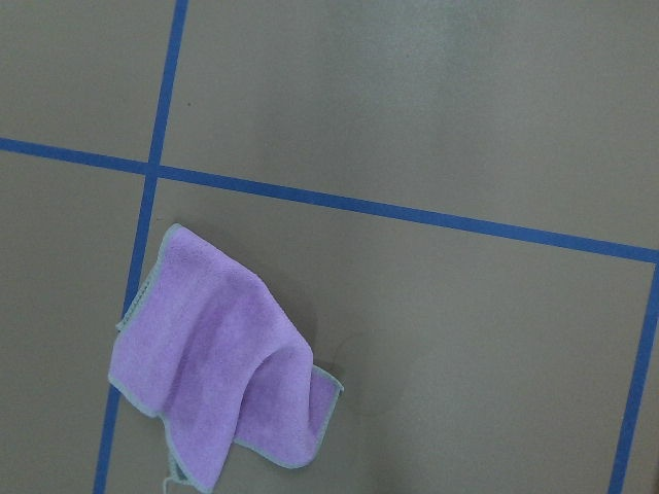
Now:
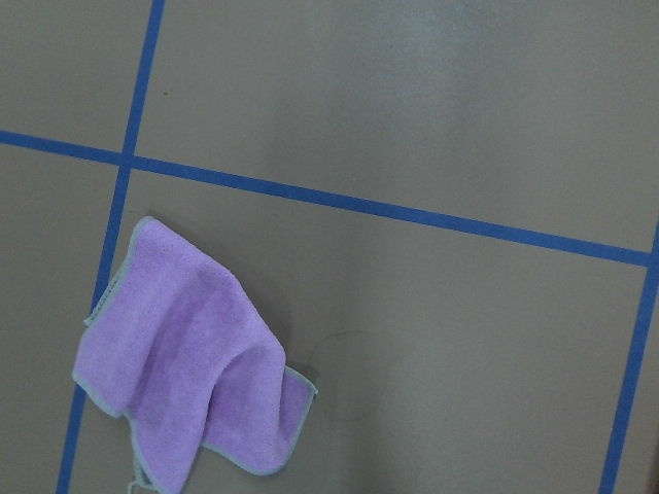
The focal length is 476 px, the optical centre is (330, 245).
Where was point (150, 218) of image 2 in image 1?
[179, 226]
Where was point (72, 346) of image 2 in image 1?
[105, 349]
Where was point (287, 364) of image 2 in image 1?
[314, 363]
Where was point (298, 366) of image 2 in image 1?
[323, 365]
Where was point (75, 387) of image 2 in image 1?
[110, 389]
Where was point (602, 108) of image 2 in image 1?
[612, 112]
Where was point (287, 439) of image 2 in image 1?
[315, 434]
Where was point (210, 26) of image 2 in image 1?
[231, 38]
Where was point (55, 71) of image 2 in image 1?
[80, 84]
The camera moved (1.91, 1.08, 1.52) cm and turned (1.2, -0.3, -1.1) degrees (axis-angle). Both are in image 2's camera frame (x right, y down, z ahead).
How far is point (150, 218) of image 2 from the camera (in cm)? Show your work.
In image 1: (179, 226)
Lens distortion: small
Corrected for the turn = (179, 226) rotated by (-1.2, 0.3, 1.1) degrees = (182, 233)
Shift in x = 182 - 150 = 32 px
Pixels from centre = 182 - 330 = -148 px
Depth = (focal length * move right - pixels from centre * move ahead) / shift = (476 * 1.91 - (-148) * 1.52) / 32 = (909.16 - (-224.96)) / 32 = 1134.12 / 32 = 35.4 cm
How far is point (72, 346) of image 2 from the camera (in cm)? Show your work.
In image 1: (105, 349)
Lens distortion: small
Corrected for the turn = (105, 349) rotated by (-1.2, 0.3, 1.1) degrees = (105, 355)
Shift in x = 105 - 72 = 33 px
Pixels from centre = 105 - 330 = -225 px
Depth = (focal length * move right - pixels from centre * move ahead) / shift = (476 * 1.91 - (-225) * 1.52) / 33 = (909.16 - (-342)) / 33 = 1251.16 / 33 = 37.9 cm
